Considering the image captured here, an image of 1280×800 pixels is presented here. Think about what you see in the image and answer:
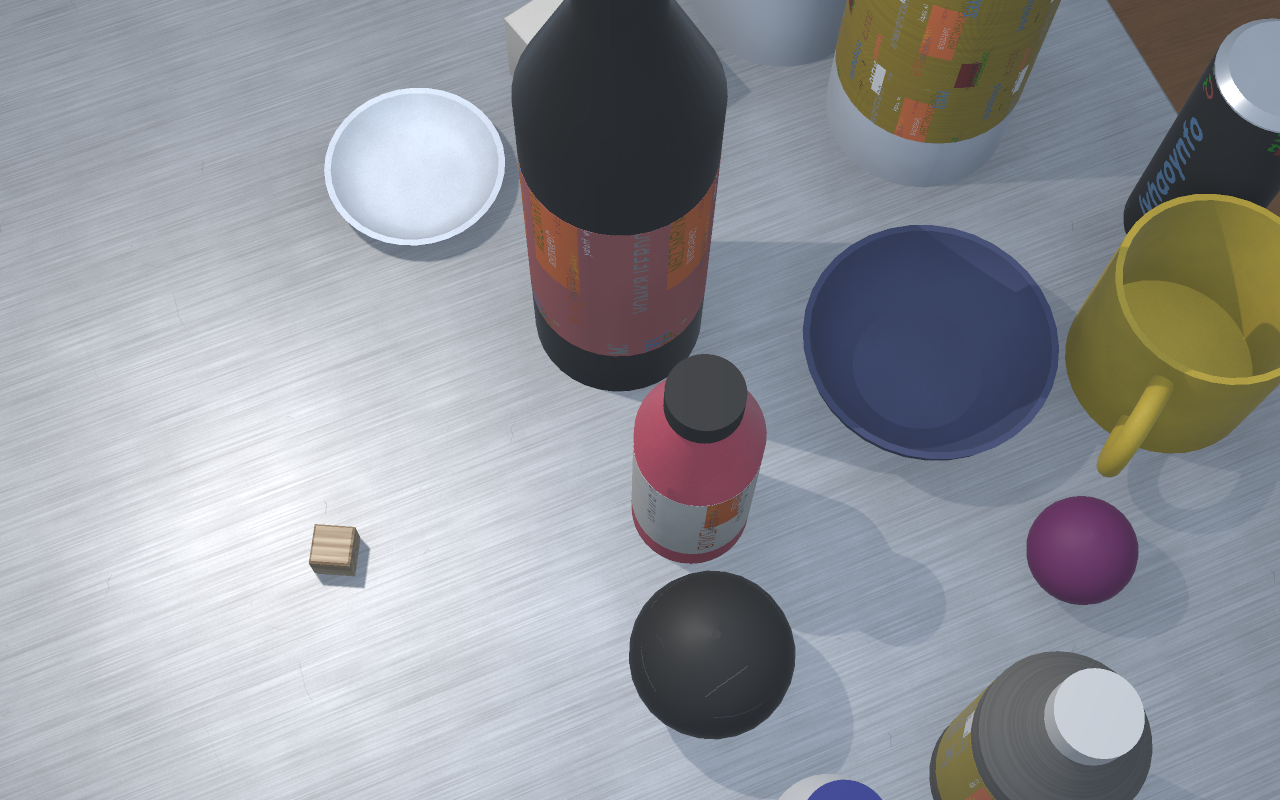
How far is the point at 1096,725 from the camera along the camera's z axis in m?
0.534

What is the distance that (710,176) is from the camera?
1.931ft

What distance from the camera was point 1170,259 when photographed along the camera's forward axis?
729 millimetres

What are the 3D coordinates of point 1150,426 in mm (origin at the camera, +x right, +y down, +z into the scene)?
(205, 11, 654)

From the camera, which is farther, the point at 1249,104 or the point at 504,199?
the point at 504,199

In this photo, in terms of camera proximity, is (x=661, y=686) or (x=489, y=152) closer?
(x=661, y=686)

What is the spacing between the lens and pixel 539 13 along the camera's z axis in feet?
2.450

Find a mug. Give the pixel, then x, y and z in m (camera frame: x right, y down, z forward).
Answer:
(1191, 315), at (0.252, -0.039, 0.742)

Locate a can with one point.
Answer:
(1222, 129)

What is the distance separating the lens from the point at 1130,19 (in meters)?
1.814

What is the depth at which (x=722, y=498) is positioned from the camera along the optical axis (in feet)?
2.039

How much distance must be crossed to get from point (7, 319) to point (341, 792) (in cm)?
26.8

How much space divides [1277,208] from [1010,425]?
46.26 inches

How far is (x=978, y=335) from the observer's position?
2.410 feet

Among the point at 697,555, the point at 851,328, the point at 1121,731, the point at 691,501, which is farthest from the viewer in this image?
the point at 851,328

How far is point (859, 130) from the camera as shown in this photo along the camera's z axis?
750mm

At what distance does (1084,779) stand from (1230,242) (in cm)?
27.0

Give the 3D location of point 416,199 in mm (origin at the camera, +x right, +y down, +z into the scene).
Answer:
(-104, -94, 759)

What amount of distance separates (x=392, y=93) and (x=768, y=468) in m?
0.251
